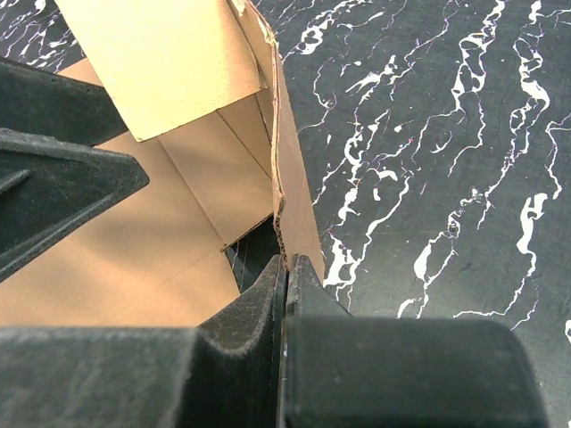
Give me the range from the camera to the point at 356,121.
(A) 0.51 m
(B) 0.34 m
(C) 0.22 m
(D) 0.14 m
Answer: (B) 0.34 m
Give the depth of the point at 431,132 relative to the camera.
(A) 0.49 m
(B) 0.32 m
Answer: (B) 0.32 m
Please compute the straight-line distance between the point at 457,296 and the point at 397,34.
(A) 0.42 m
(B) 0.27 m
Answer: (B) 0.27 m
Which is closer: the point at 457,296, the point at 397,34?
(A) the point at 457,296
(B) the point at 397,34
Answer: (A) the point at 457,296
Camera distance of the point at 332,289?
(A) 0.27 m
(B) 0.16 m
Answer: (A) 0.27 m
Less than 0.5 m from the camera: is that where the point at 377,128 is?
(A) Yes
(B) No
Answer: (A) Yes
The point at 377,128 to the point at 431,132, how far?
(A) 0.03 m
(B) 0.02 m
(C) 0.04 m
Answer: (C) 0.04 m
